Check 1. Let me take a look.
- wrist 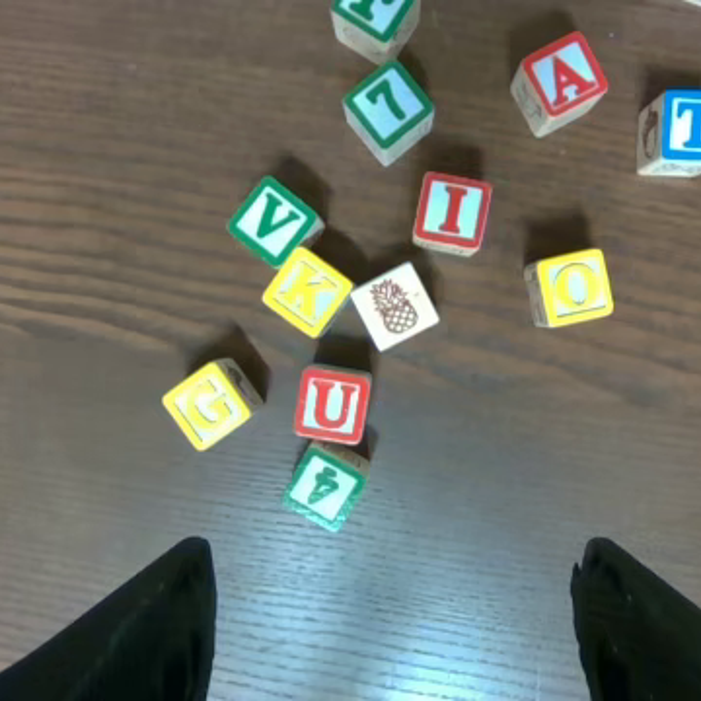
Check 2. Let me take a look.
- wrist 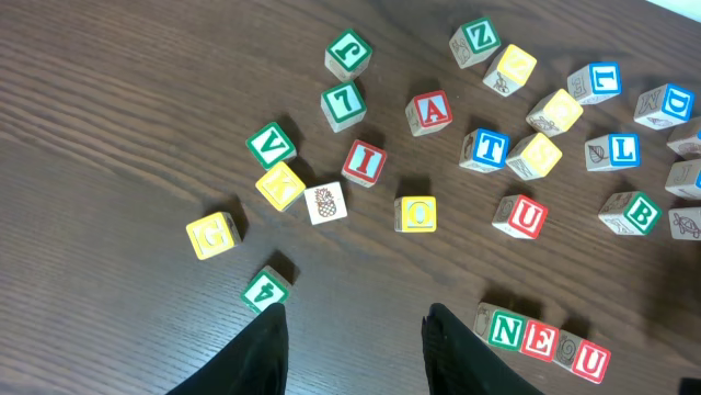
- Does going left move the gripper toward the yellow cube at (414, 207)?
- no
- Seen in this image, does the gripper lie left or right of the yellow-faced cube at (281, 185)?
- right
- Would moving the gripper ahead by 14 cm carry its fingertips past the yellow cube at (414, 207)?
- no
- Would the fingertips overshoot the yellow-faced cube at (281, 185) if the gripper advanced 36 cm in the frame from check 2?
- yes
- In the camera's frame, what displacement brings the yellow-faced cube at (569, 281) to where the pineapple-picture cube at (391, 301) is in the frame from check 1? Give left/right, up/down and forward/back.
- 7.8 cm to the left; 0.9 cm down; 0.1 cm forward
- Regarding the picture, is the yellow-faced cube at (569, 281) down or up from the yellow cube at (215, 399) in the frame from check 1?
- up
